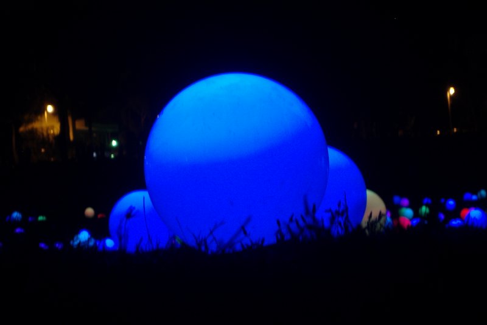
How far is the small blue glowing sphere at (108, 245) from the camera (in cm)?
480.9
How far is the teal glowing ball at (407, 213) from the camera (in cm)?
626.2
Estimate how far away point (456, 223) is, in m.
4.867
